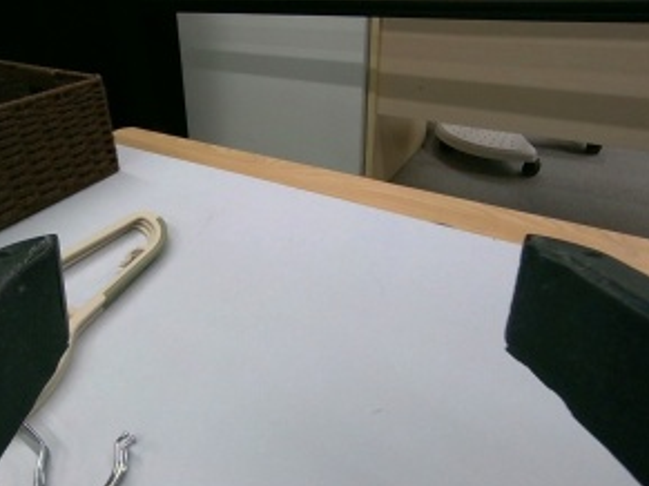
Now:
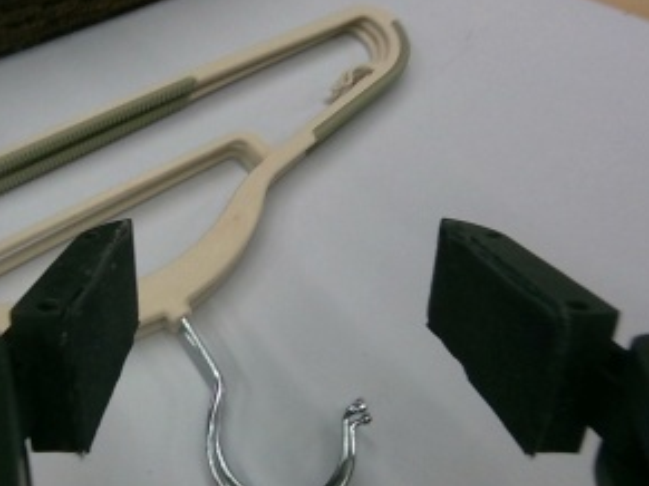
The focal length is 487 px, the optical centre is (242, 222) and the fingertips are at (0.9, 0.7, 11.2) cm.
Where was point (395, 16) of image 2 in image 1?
[158, 215]
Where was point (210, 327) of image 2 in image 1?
[40, 424]
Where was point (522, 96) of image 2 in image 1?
[239, 248]
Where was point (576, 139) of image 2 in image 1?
[268, 265]
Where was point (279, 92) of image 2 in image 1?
[87, 274]
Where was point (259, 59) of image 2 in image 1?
[75, 255]
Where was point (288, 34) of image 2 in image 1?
[91, 236]
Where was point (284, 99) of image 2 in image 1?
[89, 277]
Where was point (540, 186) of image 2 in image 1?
[247, 296]
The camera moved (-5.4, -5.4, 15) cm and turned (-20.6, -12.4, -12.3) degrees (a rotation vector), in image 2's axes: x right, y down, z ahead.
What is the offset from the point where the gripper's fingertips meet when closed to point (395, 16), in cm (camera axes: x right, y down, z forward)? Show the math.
In image 1: (158, 215)
Lens distortion: small
Corrected for the turn = (158, 215) rotated by (20.6, 12.4, 12.3) degrees = (286, 25)
Parallax in x = 286 − 395 = -109 px
Pixels from centre = 286 − 242 = 44 px
Depth = (focal length × move right − pixels from centre × move ahead) / parallax = (487 × (-5.4) − 44 × 15) / (-109) = (-2629.8 − 660) / (-109) = -3289.8 / (-109) = 30.2 cm
Right of the camera ≈ 9.6 cm
Down from the camera ≈ -12.9 cm
Offset = (right, down, depth) − fingertips = (9.6, -12.9, 30.2) − (0.9, 0.7, 11.2) = (8.7, -13.6, 19.0) cm
Between the fingers? no
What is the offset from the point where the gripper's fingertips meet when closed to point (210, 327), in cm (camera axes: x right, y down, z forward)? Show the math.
In image 1: (40, 424)
Lens distortion: small
Corrected for the turn = (40, 424) rotated by (20.6, 12.4, 12.3) degrees = (148, 202)
Parallax in y = 202 − 327 = -125 px
Pixels from centre = 202 − 222 = -20 px
Depth = (focal length × move down − pixels from centre × move ahead) / parallax = (487 × (-5.4) − (-20) × 15) / (-125) = (-2629.8 − (-300)) / (-125) = -2329.8 / (-125) = 18.6 cm
Right of the camera = (x − centre x) × depth / focal length = (210 − 242) × 18.6 / 487 = -1.2 cm
Down from the camera = (y − centre y) × depth / focal length = (327 − 222) × 18.6 / 487 = 4.0 cm
Offset = (right, down, depth) − fingertips = (-1.2, 4.0, 18.6) − (0.9, 0.7, 11.2) = (-2.1, 3.3, 7.4) cm
Between the fingers? no
